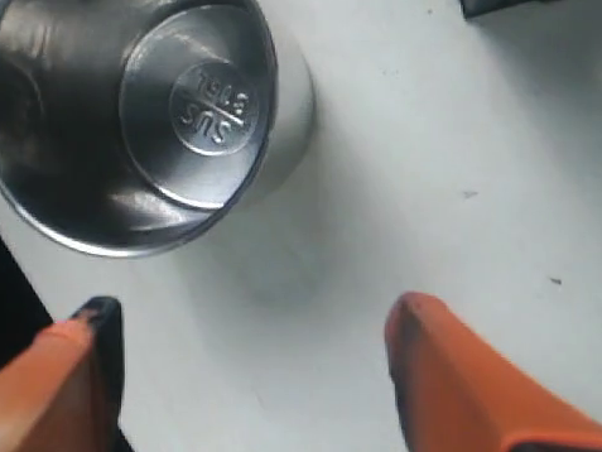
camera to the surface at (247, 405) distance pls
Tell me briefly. 23.0 centimeters.
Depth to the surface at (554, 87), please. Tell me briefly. 20.0 centimeters, roughly.
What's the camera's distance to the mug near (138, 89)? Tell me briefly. Somewhere near 20.8 centimeters.
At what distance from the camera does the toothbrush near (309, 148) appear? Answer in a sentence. I can't answer that: there isn't a toothbrush in the photo.
